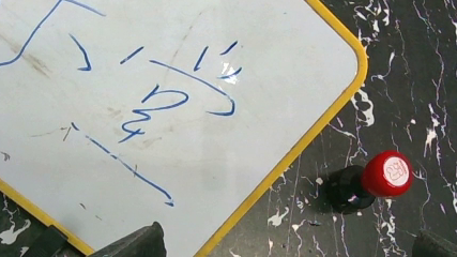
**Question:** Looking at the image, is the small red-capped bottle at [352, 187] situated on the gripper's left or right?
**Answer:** Right.

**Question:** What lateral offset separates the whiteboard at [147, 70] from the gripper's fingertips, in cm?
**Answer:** Left by 8.3 cm.

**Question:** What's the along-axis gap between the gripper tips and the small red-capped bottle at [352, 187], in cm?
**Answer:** Approx. 14.4 cm.

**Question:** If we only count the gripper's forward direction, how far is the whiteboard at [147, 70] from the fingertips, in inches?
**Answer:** Approx. 5.0 in.

